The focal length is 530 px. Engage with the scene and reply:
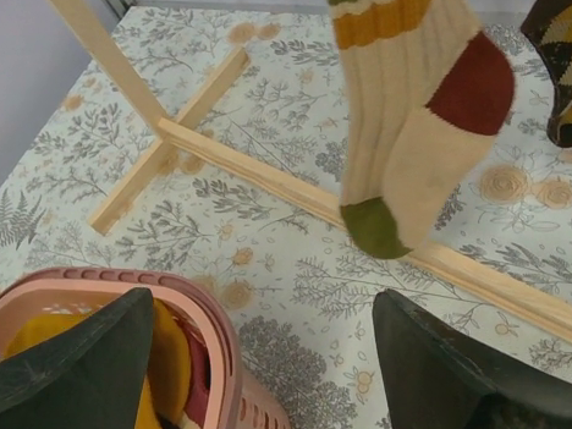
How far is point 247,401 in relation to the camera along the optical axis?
307 millimetres

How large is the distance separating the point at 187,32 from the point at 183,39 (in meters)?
0.014

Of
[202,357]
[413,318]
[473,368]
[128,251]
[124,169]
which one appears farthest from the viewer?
[124,169]

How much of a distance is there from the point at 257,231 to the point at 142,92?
0.189 m

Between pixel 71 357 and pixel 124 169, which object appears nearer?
pixel 71 357

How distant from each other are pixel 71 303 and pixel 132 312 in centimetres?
24.1

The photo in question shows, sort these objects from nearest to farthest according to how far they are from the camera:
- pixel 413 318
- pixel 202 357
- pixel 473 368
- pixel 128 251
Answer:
pixel 473 368 < pixel 413 318 < pixel 202 357 < pixel 128 251

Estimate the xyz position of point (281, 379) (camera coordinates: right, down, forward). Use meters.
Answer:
(-0.004, 0.136, 0.429)

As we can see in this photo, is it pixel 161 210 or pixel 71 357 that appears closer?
pixel 71 357

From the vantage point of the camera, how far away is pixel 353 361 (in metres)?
0.417

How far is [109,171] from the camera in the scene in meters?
0.631

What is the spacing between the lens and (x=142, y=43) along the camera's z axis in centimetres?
74.8

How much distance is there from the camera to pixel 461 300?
41.4 centimetres

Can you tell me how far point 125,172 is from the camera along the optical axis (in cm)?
62.3

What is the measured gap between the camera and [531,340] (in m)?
0.382

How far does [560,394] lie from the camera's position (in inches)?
2.99

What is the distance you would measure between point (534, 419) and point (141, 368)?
3.91 inches

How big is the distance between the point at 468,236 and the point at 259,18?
0.406 meters

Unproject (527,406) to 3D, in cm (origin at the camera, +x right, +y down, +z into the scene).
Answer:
(3.0, 2.4, 6.7)

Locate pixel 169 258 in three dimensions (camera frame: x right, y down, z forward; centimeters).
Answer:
(-11.9, 4.5, 53.2)

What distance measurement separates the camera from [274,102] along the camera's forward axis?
595 millimetres

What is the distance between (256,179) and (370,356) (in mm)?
203

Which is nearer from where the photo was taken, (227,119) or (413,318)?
(413,318)
